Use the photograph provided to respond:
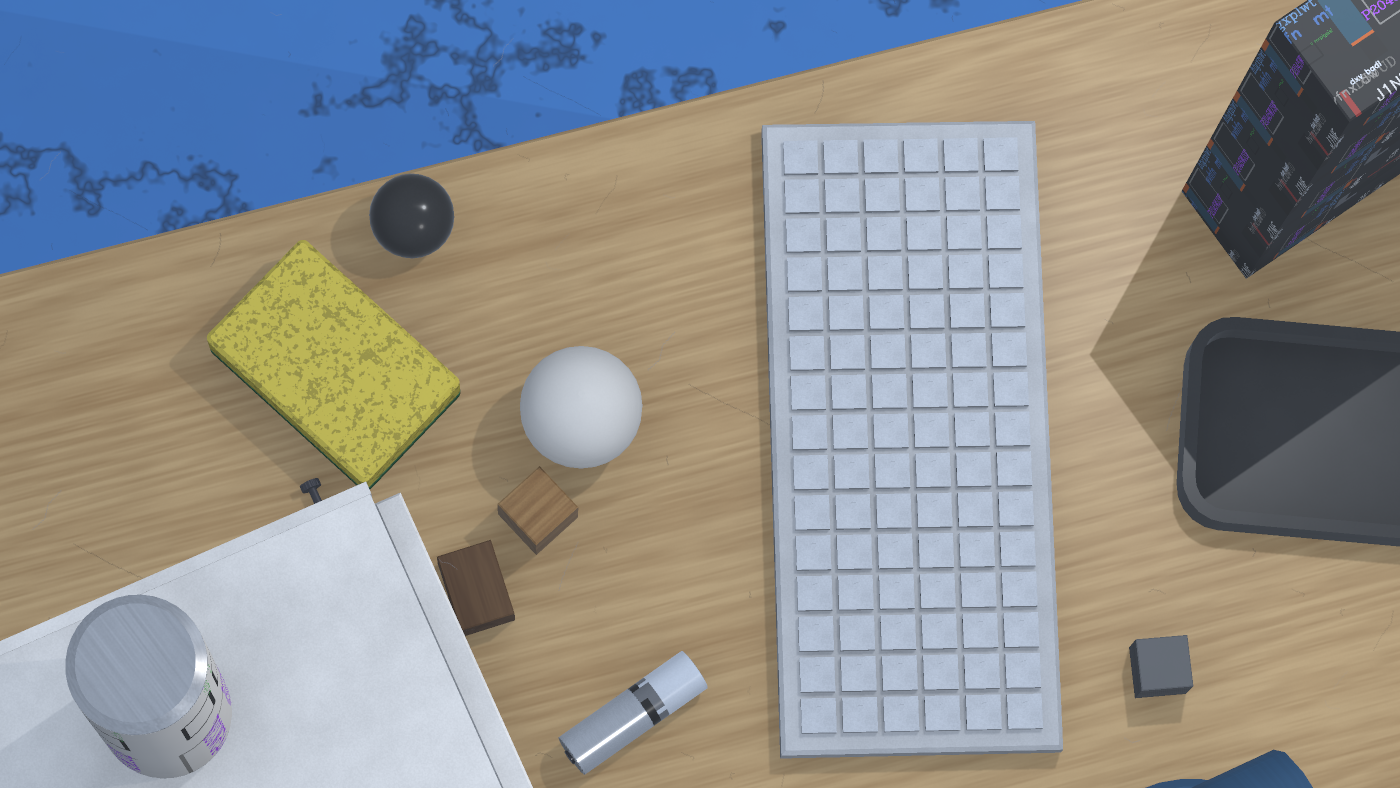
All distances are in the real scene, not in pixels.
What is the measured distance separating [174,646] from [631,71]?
133.6 centimetres

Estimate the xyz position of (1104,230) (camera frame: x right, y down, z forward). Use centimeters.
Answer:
(19.3, -7.8, 201.1)

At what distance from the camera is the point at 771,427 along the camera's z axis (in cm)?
197.2

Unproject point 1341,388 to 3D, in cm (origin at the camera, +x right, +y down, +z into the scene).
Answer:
(30.3, -0.3, 199.5)

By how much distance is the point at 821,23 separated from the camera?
2.880m

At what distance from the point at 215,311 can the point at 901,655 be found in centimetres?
36.0

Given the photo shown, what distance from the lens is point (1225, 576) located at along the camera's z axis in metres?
1.976

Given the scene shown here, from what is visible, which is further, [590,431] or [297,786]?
[590,431]

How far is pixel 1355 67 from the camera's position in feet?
5.751

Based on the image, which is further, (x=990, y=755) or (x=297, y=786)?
(x=990, y=755)

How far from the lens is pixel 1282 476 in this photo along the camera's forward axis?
1.985 m

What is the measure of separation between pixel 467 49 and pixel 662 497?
0.946 m

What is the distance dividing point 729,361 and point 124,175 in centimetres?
94.8

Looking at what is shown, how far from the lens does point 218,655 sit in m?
1.712

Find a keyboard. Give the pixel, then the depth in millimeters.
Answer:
(909, 440), 1971 millimeters

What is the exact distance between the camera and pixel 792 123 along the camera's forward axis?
2017mm

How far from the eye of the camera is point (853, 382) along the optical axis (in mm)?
1973

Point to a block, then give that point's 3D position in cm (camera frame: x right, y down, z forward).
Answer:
(476, 587), at (-10.3, 8.9, 194.3)
